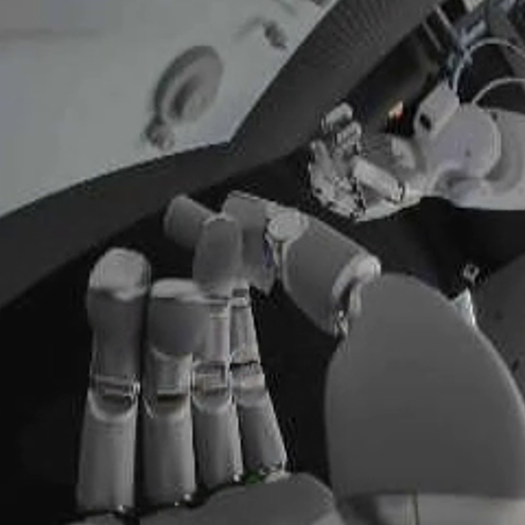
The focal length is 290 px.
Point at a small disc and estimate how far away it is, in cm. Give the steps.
Position in the image: (182, 88)
Opposite edges: (159, 118), (220, 57)
Span in pixels = sqrt((220 - 159)^2 + (118 - 57)^2) = 86 px
Physical span: about 6.0 cm
Distance from the camera = focal length * physical span / span in pixels = 290 * 6.0 / 86 = 20.2 cm
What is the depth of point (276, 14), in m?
0.208
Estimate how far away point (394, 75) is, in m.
1.101
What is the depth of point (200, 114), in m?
0.226
